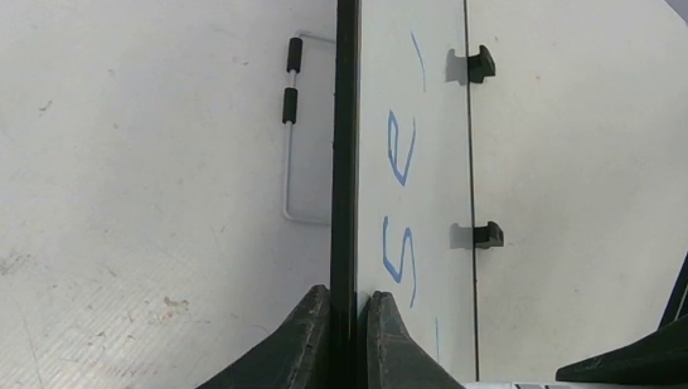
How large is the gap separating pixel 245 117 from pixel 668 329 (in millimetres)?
302

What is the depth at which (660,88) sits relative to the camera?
0.569 meters

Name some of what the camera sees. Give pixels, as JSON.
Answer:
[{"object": "wire stand", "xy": [290, 132]}]

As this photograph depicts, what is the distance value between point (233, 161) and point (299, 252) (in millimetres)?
79

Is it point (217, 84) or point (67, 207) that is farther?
point (217, 84)

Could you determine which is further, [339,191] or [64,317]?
[64,317]

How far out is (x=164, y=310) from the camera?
0.349 m

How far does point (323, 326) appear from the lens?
110 millimetres

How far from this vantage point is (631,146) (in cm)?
53.1

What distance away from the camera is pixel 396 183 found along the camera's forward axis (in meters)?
0.180

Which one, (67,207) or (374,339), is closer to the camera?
(374,339)

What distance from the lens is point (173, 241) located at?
0.364m

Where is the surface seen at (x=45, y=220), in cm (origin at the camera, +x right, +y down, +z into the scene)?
(-18.4, 1.7, 34.3)

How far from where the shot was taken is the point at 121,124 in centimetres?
37.5

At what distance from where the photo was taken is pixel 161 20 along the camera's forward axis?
40.5cm

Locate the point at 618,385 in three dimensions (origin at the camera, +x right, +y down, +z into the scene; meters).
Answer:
(0.119, 0.083, 0.225)

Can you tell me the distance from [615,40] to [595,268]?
249mm

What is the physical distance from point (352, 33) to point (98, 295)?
270mm
